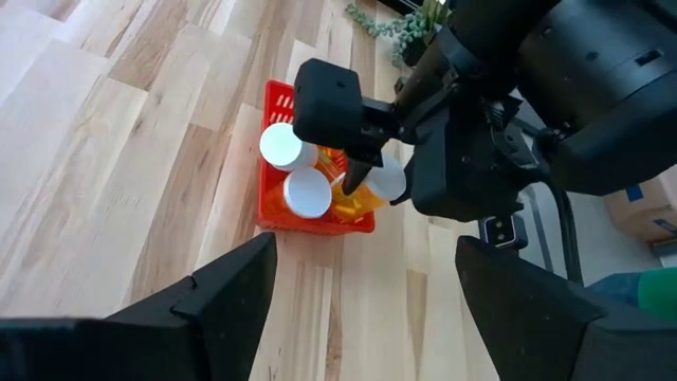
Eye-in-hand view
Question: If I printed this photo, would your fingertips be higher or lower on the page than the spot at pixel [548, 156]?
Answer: Lower

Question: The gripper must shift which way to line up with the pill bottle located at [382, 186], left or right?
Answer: Right

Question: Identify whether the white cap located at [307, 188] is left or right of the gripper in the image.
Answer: Left

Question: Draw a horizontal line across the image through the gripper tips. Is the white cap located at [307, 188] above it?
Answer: Yes

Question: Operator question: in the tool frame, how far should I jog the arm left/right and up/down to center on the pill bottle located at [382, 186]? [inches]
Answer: Right 0.9 inches, down 1.4 inches

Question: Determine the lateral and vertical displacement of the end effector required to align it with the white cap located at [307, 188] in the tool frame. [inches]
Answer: Left 1.6 inches, down 1.7 inches

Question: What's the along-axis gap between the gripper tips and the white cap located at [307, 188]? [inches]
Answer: 7.3 inches

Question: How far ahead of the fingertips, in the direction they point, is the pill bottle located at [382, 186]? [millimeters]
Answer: 170 millimeters

